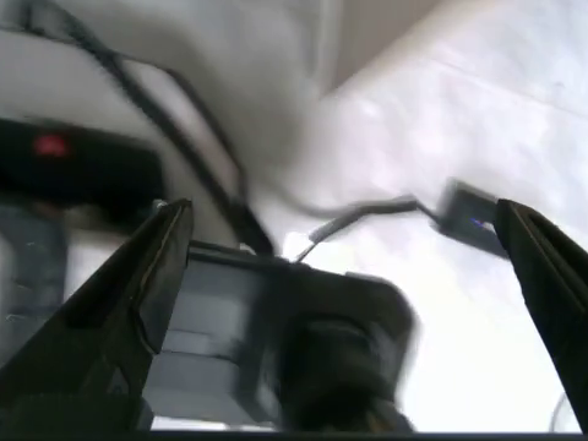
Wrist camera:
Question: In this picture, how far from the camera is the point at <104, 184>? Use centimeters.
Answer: It's 49.8 centimeters away.

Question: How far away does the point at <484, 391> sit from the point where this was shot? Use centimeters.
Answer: It's 90.9 centimeters away.

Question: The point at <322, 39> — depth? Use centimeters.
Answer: It's about 71.0 centimeters away.

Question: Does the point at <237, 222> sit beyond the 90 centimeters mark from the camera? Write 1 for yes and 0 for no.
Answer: 0

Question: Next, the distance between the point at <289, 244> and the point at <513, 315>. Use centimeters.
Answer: Around 52.2 centimeters, point to point.

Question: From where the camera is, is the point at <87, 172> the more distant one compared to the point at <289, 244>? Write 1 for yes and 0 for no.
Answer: 0

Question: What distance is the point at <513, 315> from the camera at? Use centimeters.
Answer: 85.5 centimeters, roughly.

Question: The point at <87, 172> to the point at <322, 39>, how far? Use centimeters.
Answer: Best guess: 45.4 centimeters.

